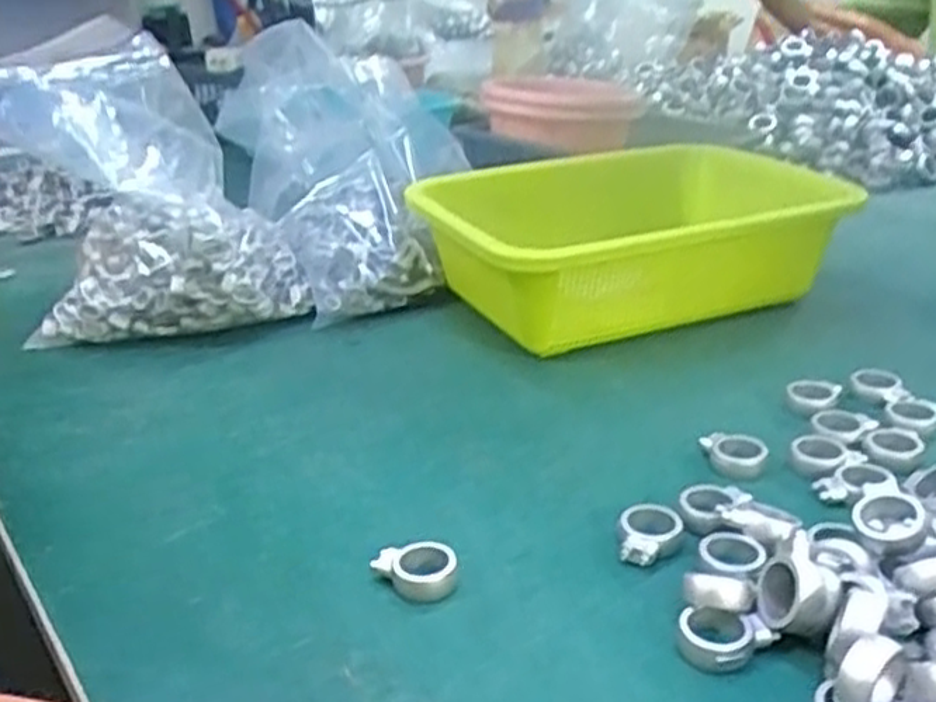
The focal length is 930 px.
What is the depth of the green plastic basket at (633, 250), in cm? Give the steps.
Opposite edges: (438, 259), (866, 198)
True size ≈ 29.6 cm
Apparent size = √((866 − 438)² + (259 − 198)²) = 432 px
Depth = focal length × true size ÷ apparent size = 930 × 29.6 ÷ 432 = 63.7 cm
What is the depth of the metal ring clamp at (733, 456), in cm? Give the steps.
Opposite edges: (699, 446), (768, 450)
True size ≈ 3.3 cm
Apparent size = √((768 − 699)² + (450 − 446)²) = 69 px
Depth = focal length × true size ÷ apparent size = 930 × 3.3 ÷ 69 = 44.5 cm
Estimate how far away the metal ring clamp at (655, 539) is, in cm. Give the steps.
Opposite edges: (618, 529), (684, 529)
True size ≈ 2.7 cm
Apparent size = 684 − 618 = 66 px
Depth = focal length × true size ÷ apparent size = 930 × 2.7 ÷ 66 = 38.0 cm
